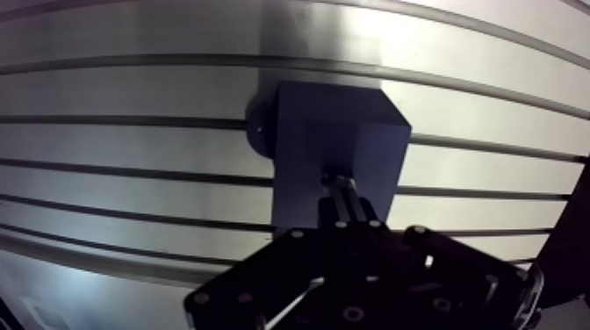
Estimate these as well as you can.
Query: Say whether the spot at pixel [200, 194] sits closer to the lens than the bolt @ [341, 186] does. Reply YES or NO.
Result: NO.
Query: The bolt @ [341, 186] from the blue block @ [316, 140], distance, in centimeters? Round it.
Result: 3 cm.
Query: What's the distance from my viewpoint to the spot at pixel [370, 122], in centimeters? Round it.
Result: 18 cm.
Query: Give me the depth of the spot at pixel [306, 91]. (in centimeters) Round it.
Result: 21 cm.
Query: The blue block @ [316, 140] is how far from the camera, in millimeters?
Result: 180 mm.
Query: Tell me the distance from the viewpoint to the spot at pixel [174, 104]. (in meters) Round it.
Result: 0.24 m.
